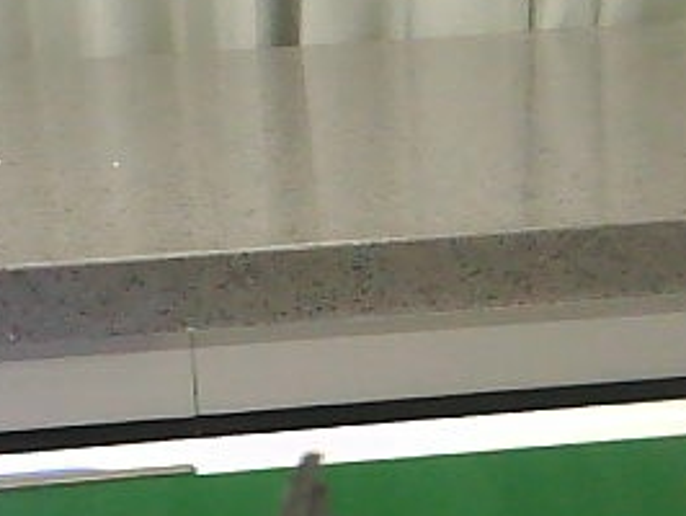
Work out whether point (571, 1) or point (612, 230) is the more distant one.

Point (571, 1).

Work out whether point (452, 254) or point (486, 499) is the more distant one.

Point (452, 254).

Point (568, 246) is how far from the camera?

60.7cm.

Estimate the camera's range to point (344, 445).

60.1cm.

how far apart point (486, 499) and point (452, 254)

20.4cm.

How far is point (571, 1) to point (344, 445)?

65.3cm.

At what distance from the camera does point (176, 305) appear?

59.4cm.

